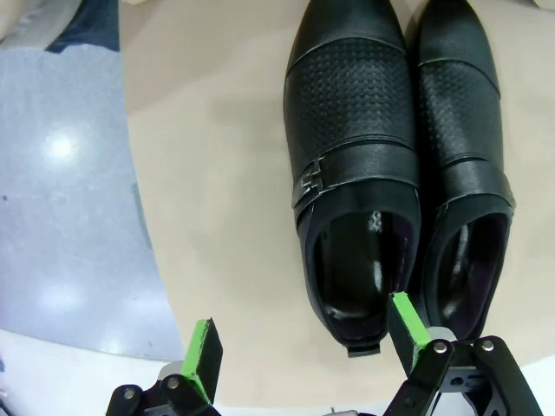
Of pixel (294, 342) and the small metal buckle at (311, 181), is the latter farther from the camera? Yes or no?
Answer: no
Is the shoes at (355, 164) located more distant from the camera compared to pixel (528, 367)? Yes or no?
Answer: no
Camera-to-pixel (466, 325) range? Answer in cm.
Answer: 21.5cm or so.
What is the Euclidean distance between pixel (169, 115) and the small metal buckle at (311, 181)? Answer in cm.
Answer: I get 14.2cm.
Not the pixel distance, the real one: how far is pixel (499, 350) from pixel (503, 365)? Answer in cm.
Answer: roughly 0.9cm
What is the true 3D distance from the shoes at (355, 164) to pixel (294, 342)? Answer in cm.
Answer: About 21.9cm, straight-line.
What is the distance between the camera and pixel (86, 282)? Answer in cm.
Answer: It's about 135.8cm away.
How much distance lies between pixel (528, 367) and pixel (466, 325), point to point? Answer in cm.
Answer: Around 27.2cm.
